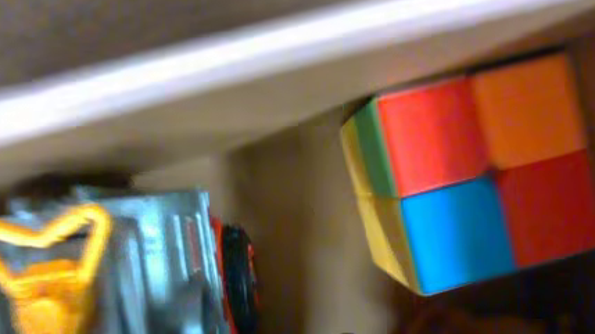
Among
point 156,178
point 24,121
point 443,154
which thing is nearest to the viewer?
point 24,121

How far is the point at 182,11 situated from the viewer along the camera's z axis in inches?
6.24

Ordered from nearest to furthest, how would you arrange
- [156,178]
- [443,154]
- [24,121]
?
[24,121] < [443,154] < [156,178]

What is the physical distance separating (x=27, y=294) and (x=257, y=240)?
87 millimetres

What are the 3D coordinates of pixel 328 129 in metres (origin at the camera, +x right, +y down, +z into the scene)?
(0.010, -0.013, 0.156)

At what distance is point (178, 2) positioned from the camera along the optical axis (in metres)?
0.16

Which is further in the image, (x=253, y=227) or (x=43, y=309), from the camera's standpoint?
(x=253, y=227)

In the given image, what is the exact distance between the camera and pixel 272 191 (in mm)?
154

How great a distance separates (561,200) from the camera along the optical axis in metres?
0.11

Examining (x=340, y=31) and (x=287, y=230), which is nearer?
(x=340, y=31)

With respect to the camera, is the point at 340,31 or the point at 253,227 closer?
the point at 340,31

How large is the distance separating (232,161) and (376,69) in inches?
3.20

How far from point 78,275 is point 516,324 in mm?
100

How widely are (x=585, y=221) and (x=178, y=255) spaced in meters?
0.10

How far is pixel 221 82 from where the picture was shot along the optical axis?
2.51 inches

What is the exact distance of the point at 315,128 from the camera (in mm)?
156

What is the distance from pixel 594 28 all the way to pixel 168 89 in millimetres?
92

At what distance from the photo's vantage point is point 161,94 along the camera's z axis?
0.06 meters

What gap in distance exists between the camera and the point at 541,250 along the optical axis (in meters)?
0.11

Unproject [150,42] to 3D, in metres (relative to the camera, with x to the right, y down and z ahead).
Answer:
(-0.050, -0.042, 0.157)

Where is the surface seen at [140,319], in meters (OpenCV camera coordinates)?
(-0.028, 0.027, 0.078)

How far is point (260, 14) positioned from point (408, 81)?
0.07m

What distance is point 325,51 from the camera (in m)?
0.06
